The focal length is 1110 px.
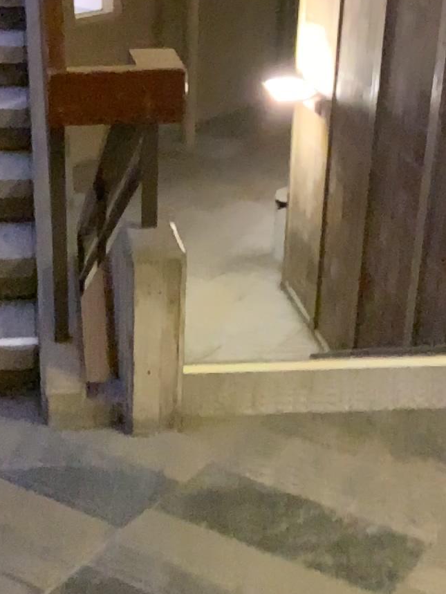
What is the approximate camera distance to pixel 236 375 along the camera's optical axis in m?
3.18

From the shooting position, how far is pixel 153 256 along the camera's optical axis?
2.72m

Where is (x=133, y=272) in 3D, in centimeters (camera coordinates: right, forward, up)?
(-22, 273, 6)

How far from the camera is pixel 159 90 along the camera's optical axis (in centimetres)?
259

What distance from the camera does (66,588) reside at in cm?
228

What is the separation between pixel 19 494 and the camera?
2.60 m

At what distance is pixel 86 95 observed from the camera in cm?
260

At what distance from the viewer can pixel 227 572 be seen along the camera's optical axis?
2.35 metres

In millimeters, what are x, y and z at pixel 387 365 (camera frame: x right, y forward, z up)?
(496, 3391, -207)

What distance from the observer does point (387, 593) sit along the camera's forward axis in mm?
2309

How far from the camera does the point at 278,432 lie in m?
2.96
